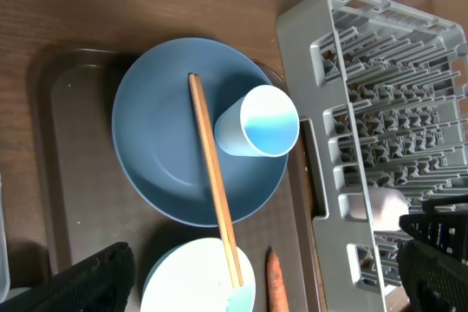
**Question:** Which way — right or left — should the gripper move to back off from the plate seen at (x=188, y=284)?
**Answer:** Right.

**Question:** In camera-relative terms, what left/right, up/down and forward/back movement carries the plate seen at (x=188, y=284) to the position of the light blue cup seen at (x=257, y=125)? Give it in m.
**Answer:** Right 0.07 metres, up 0.18 metres and forward 0.04 metres.

